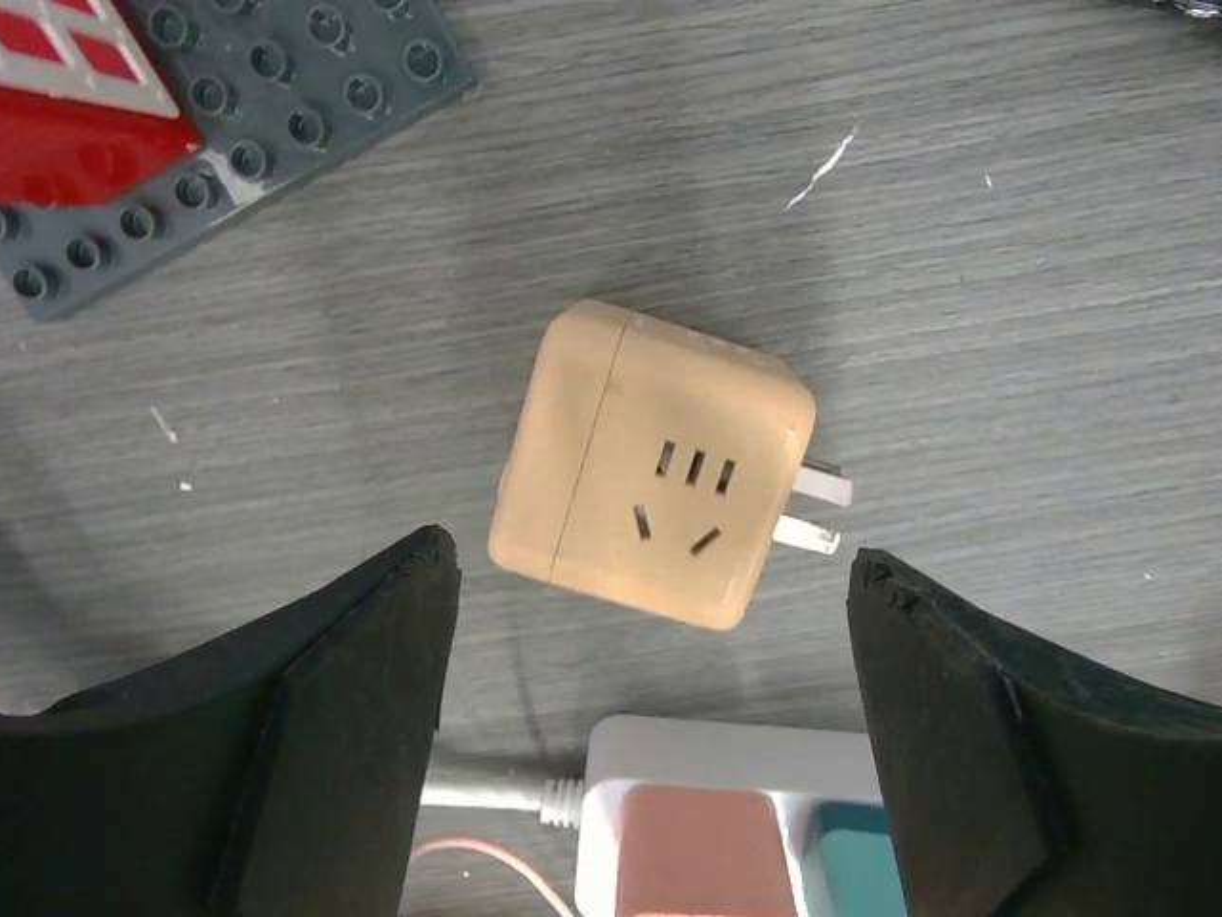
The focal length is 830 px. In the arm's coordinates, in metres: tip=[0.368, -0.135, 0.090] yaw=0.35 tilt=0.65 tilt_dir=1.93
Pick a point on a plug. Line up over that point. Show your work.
Plug: at (655, 469)
Going straight down, the gripper lands at: (654, 527)
Gap right in the image ≈ 0.000 m
Gap up in the image ≈ 0.013 m
Image right, in the arm's axes = (cos(yaw), sin(yaw)) = (cos(0.35), sin(0.35)) = (0.939, 0.343)
Image up, in the arm's axes = (-sin(yaw), cos(yaw)) = (-0.343, 0.939)
Move = gap right × image right + gap up × image up = 0.000 × (0.939, 0.343) + 0.013 × (-0.343, 0.939) = (-0.004, 0.012) m
Target = tip + move = (0.368, -0.135) + (-0.004, 0.012) = (0.364, -0.123) m
Distance to move = √((-0.004)² + 0.012²) = 0.013 m
Lined up already (within 0.02 m)? 0.013 < 0.02, so yes
